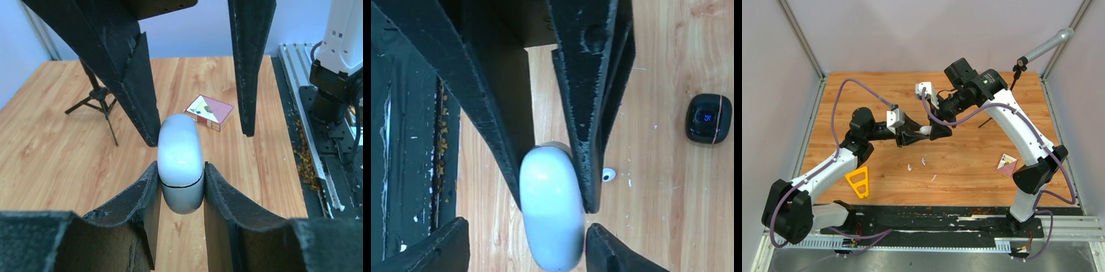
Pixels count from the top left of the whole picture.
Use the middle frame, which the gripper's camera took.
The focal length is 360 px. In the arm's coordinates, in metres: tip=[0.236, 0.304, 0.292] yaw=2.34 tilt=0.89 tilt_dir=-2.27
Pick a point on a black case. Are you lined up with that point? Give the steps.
Black case: pixel (709, 119)
Spot straight below the gripper: (526, 228)
Offset right in the picture ≈ 0.151 m
Offset up in the picture ≈ 0.087 m
Picture right, in the arm's axes = (cos(yaw), sin(yaw)) = (cos(2.34), sin(2.34)) = (-0.696, 0.718)
Picture up, in the arm's axes = (-sin(yaw), cos(yaw)) = (-0.718, -0.696)
Move = offset right × picture right + offset up × picture up = 0.151 × (-0.696, 0.718) + 0.087 × (-0.718, -0.696) = (-0.168, 0.048) m
Goal = tip + move = (0.236, 0.304) + (-0.168, 0.048) = (0.068, 0.352) m
Distance to move = √((-0.168)² + 0.048²) = 0.175 m
Lined up (within 0.02 m)? 0.175 ≥ 0.02, so no
